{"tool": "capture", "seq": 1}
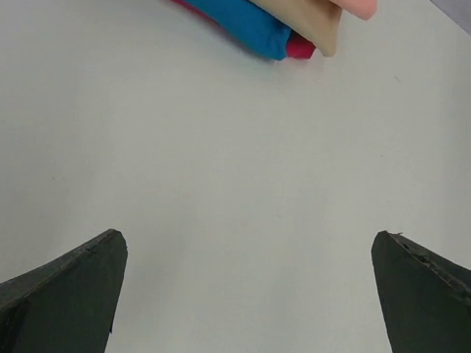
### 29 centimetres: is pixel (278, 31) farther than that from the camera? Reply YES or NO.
YES

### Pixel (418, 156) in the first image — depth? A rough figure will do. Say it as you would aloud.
forty-six centimetres

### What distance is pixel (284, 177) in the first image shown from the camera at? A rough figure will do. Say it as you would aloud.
thirty-seven centimetres

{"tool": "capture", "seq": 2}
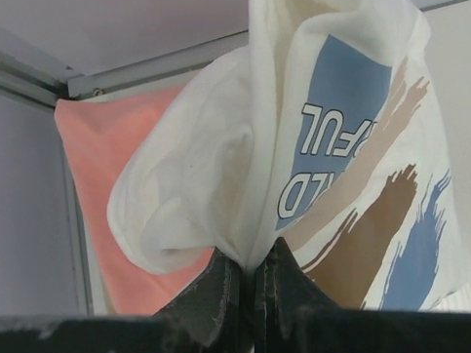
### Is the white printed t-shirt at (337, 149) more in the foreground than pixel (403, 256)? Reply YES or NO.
YES

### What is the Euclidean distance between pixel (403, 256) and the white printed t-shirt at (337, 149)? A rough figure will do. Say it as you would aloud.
eleven centimetres

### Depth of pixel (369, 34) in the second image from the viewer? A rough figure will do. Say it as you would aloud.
twelve centimetres

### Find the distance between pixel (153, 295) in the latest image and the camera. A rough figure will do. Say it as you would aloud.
thirty centimetres

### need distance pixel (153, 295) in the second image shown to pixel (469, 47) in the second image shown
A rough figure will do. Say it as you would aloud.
thirty-four centimetres

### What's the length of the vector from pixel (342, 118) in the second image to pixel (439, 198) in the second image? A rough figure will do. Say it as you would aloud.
fourteen centimetres

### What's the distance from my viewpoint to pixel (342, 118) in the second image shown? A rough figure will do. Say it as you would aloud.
twelve centimetres

